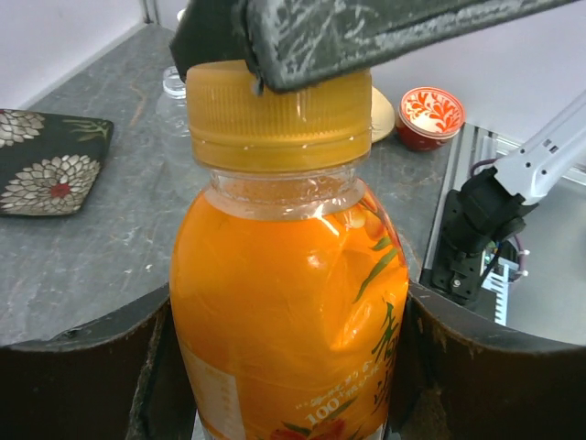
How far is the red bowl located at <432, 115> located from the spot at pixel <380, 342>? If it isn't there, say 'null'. 0.687 metres
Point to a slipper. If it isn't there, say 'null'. null
